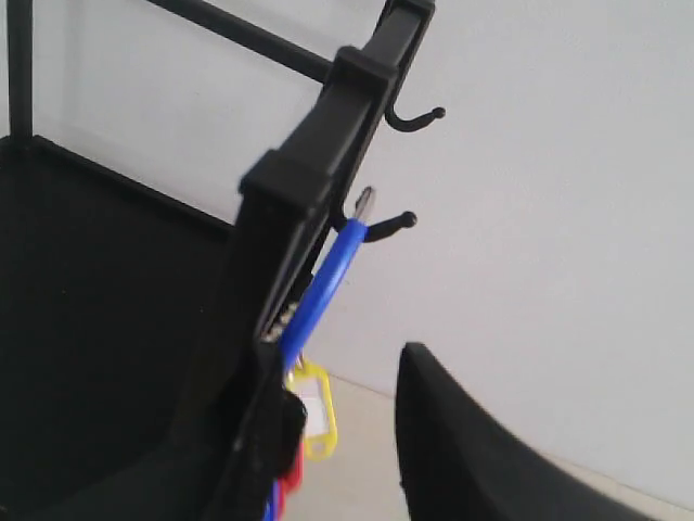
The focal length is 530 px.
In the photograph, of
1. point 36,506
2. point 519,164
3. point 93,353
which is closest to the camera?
point 36,506

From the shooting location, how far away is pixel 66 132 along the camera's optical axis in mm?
429

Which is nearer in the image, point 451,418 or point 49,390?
point 451,418

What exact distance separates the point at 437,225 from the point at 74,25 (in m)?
0.294

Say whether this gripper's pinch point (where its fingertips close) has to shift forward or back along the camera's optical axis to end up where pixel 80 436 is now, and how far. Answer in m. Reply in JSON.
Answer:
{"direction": "forward", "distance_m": 0.131}

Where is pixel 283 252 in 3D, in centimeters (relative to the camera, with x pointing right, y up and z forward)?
(-1.1, -0.2, 9.0)

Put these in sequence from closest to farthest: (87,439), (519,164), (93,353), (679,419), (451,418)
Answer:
(451,418), (87,439), (93,353), (519,164), (679,419)

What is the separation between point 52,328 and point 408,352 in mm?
245

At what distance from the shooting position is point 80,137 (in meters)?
0.428

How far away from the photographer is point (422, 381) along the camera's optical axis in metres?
0.097

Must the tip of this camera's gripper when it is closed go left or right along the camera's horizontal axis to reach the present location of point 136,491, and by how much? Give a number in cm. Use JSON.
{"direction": "left", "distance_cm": 2.4}

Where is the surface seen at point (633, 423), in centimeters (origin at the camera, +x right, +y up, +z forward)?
(26.9, -17.3, 50.4)

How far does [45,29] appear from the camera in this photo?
0.377 metres

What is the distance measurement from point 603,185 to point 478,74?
117 mm

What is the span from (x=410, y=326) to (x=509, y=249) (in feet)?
0.398

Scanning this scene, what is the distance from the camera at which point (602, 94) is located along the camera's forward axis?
32.8 centimetres

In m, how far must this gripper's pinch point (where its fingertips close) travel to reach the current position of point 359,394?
0.441

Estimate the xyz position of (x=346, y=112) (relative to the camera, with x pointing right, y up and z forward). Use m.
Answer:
(0.000, 0.029, 0.123)

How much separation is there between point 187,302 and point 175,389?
61 millimetres

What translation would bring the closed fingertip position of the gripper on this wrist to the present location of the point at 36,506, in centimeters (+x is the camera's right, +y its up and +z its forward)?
(-12.7, -7.9, 10.3)

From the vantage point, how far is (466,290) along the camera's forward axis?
0.444 metres

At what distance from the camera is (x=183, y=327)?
316mm

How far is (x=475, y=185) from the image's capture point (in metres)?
0.383

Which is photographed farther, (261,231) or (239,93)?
(239,93)

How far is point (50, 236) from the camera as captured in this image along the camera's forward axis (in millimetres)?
333

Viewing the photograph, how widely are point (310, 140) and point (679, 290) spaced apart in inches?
15.64

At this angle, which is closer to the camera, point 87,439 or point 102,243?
point 87,439
